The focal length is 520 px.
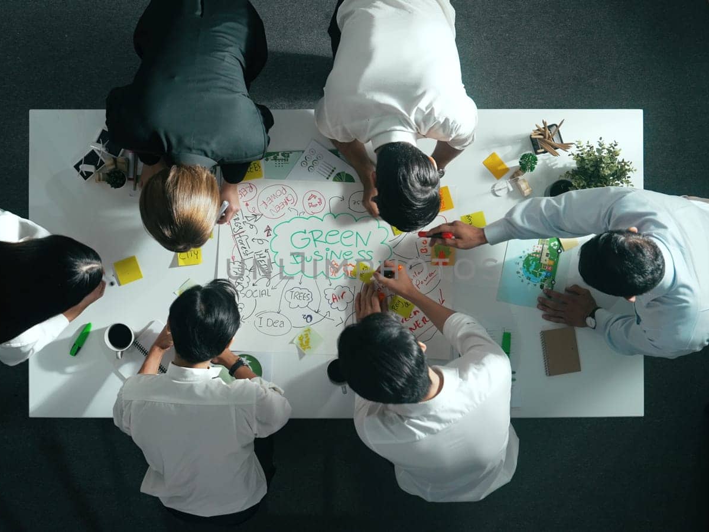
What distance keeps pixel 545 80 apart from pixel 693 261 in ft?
4.06

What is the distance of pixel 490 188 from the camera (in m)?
1.80

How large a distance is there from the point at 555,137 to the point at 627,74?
961 mm

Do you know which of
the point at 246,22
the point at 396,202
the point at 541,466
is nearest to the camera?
the point at 396,202

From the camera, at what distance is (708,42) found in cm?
243

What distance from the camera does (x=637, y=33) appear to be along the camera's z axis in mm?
2434

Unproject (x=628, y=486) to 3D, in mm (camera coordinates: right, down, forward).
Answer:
(1232, 992, 2337)

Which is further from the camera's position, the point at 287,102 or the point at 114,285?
the point at 287,102

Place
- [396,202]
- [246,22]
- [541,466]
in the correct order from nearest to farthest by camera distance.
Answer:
[396,202] < [246,22] < [541,466]

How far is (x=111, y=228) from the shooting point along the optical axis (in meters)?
1.75

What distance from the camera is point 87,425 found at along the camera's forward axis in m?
2.32

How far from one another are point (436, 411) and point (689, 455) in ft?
5.50

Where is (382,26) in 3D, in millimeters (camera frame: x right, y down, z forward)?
(84, -715, 1561)

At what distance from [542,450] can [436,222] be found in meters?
1.25

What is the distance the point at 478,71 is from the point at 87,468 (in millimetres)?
2500

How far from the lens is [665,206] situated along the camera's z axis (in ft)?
5.07

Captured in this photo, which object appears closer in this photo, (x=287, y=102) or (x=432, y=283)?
(x=432, y=283)

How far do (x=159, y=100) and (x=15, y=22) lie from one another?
57.5 inches

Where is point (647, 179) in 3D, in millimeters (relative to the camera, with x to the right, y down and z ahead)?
(1355, -401, 2404)

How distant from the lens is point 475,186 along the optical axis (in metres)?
1.80

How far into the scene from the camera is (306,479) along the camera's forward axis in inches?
91.1

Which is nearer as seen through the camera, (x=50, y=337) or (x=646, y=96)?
(x=50, y=337)

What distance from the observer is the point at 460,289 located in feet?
5.83
